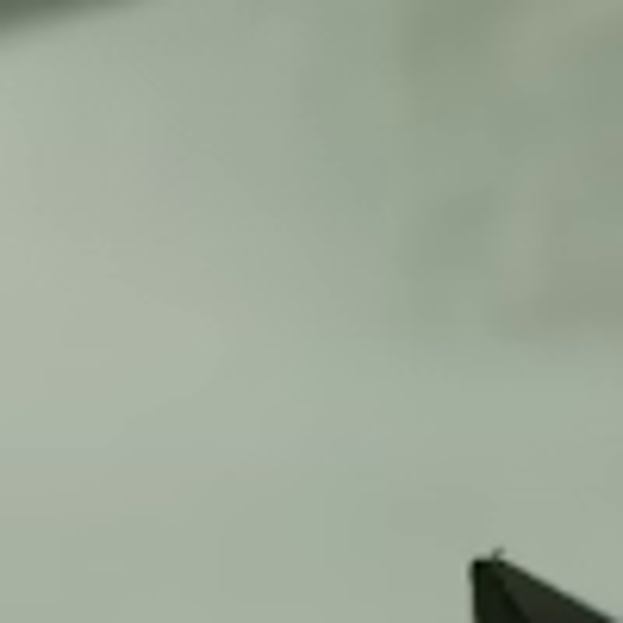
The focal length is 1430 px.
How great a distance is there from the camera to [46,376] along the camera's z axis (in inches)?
11.43

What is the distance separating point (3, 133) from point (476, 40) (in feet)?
0.344

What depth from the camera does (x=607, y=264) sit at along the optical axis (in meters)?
0.219

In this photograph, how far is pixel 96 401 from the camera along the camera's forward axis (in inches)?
11.21

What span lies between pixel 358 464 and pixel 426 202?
0.050 meters

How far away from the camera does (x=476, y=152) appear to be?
22.5cm

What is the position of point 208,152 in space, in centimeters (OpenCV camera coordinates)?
(-1.8, -2.8, 25.5)

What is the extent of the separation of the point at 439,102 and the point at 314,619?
0.333 ft

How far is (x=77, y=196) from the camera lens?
27.4cm

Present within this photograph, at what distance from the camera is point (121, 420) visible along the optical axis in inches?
11.11

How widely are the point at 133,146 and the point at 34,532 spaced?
0.093 metres

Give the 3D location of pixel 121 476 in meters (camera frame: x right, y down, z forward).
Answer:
(-0.038, 0.033, 0.286)

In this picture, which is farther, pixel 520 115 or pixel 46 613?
pixel 46 613

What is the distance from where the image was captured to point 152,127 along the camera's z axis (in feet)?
0.854

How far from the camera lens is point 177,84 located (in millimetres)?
255

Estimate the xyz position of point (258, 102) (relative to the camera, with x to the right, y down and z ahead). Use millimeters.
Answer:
(-9, -36, 247)

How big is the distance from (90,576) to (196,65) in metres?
0.113

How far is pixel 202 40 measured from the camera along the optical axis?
0.250 meters

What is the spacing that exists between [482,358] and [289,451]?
4.5 centimetres
